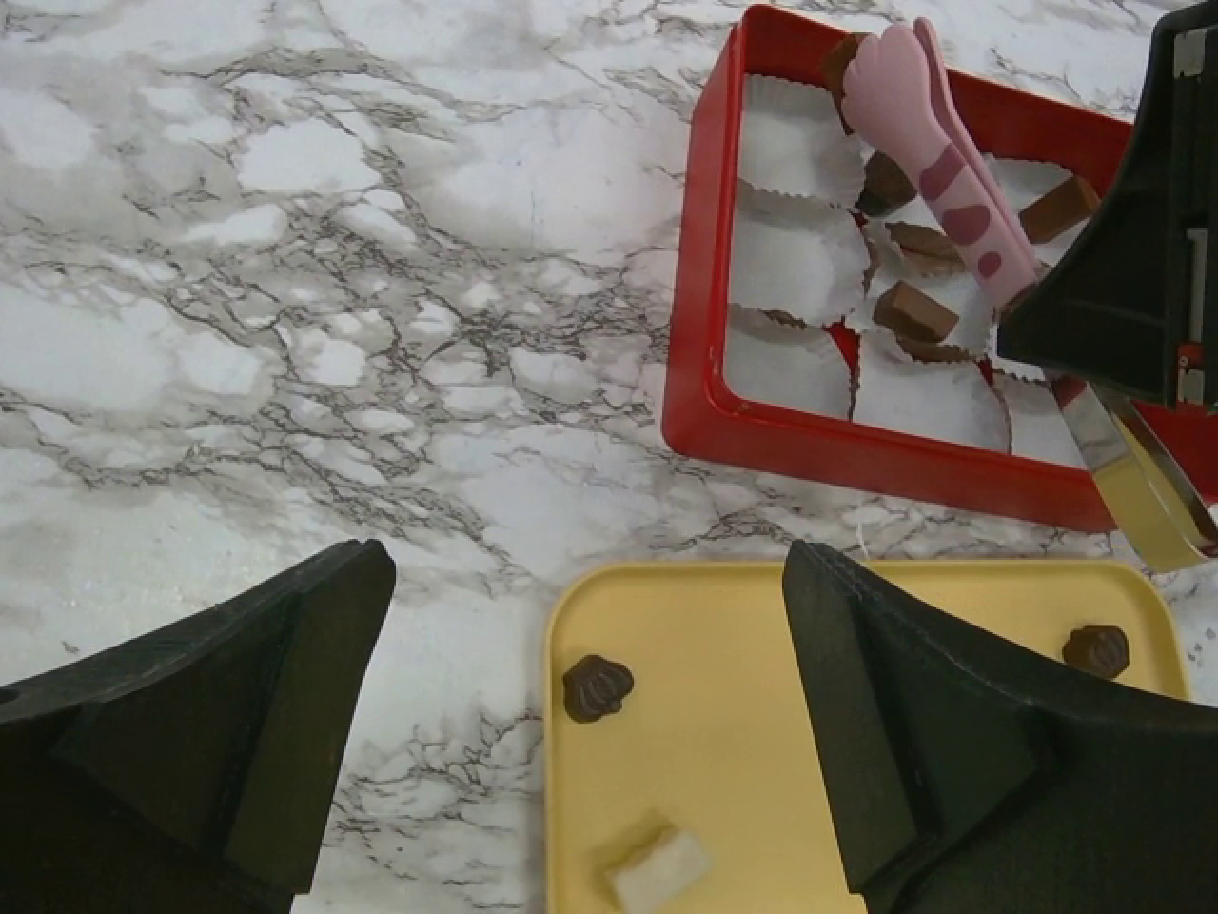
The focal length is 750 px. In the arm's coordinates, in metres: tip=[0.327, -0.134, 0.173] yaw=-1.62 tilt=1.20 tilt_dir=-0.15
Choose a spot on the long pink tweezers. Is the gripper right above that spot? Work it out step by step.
Long pink tweezers: pixel (942, 162)
Where the gripper would land: (497, 634)
Offset right in the image ~ 0.150 m
Offset up in the image ~ 0.172 m
Image right, in the arm's axes = (cos(yaw), sin(yaw)) = (cos(-1.62), sin(-1.62)) = (-0.049, -0.999)
Image up, in the arm's axes = (-sin(yaw), cos(yaw)) = (0.999, -0.049)
Move = offset right * image right + offset up * image up = 0.150 * (-0.049, -0.999) + 0.172 * (0.999, -0.049) = (0.164, -0.158) m
New position = tip + move = (0.327, -0.134) + (0.164, -0.158) = (0.491, -0.292) m
Distance to move = sqrt(0.164**2 + (-0.158)**2) = 0.228 m
Lined up (within 0.02 m)? 0.228 >= 0.02, so no
